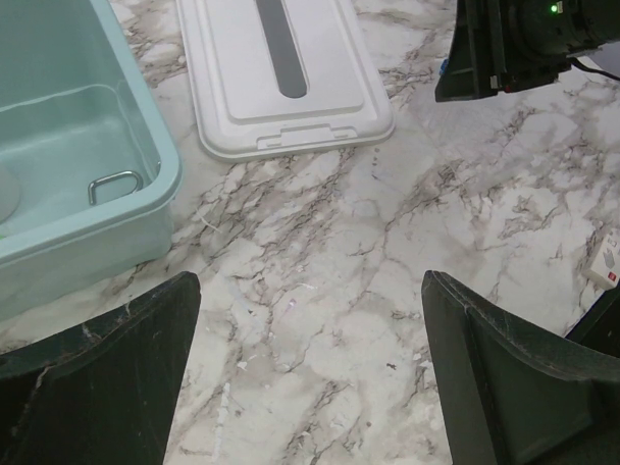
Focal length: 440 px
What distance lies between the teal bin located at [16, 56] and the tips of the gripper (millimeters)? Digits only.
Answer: 363
